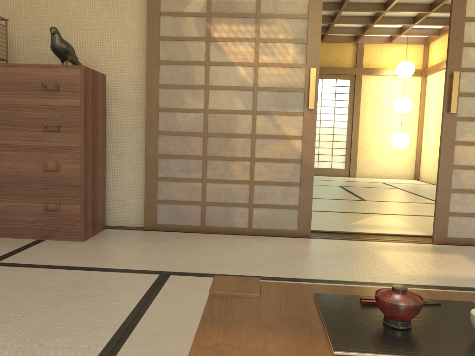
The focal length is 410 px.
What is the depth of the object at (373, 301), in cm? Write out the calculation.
Edge pixels: (360, 301), (440, 302)
Physical size ≈ 20.1 cm
Apparent size = √((440 − 360)² + (302 − 301)²) = 80 px
Depth = focal length × physical size ÷ apparent size = 410 × 20.1 ÷ 80 = 103.0 cm
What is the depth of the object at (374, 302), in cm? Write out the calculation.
Edge pixels: (360, 300), (441, 305)
Physical size ≈ 19.9 cm
Apparent size = √((441 − 360)² + (305 − 300)²) = 81 px
Depth = focal length × physical size ÷ apparent size = 410 × 19.9 ÷ 81 = 100.7 cm
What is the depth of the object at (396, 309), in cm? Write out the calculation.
Edge pixels: (375, 303), (424, 303)
Physical size ≈ 10.5 cm
Apparent size = 424 − 375 = 49 px
Depth = focal length × physical size ÷ apparent size = 410 × 10.5 ÷ 49 = 87.9 cm
